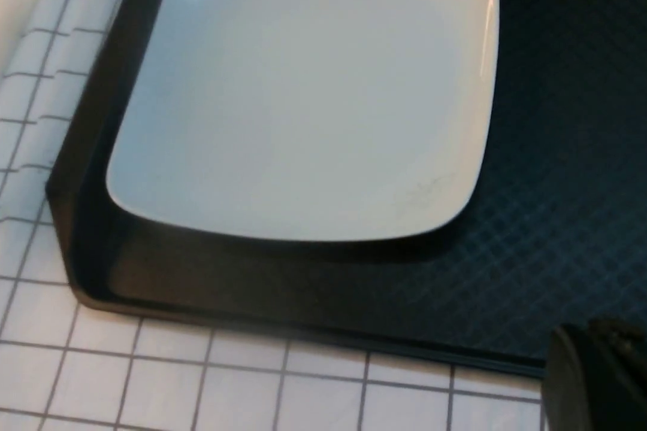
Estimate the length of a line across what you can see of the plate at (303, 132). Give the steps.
True size ~ 25.7 cm
Edge pixels: (123, 120), (489, 120)
Apparent size = 489 - 123 = 366 px
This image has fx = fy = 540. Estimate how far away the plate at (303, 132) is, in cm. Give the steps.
Distance from the camera = focal length * true size / apparent size = 540 * 25.7 / 366 = 37.9 cm
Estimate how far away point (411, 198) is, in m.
0.346
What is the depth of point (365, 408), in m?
0.310
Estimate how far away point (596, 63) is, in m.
0.365
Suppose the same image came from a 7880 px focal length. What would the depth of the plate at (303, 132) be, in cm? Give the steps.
Distance from the camera = focal length * true size / apparent size = 7880 * 25.7 / 366 = 553.3 cm
